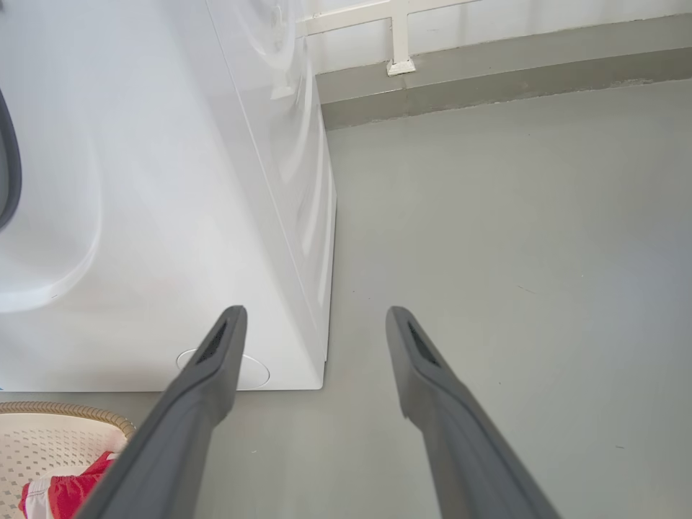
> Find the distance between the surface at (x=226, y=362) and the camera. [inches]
2.9
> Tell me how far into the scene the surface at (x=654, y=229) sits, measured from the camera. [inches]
20.9
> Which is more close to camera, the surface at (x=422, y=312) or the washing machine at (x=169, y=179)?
washing machine at (x=169, y=179)
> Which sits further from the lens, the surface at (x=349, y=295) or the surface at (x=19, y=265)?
surface at (x=349, y=295)
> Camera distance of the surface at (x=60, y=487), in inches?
11.7
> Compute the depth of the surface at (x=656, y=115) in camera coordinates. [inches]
28.3
